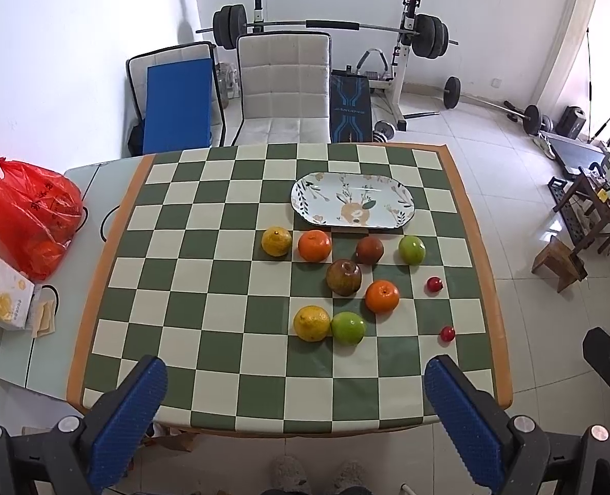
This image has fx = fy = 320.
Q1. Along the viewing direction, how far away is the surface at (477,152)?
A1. 198.0 cm.

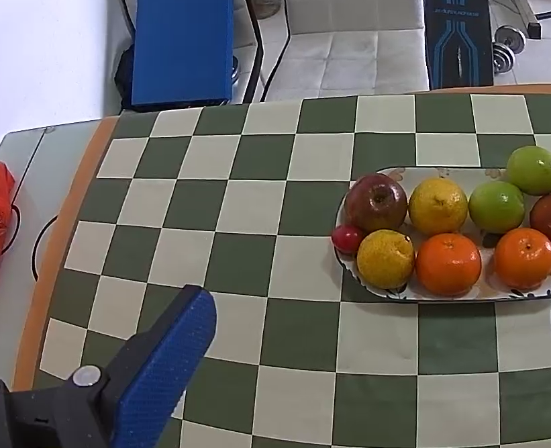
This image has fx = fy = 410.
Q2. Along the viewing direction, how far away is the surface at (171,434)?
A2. 39.9 cm.

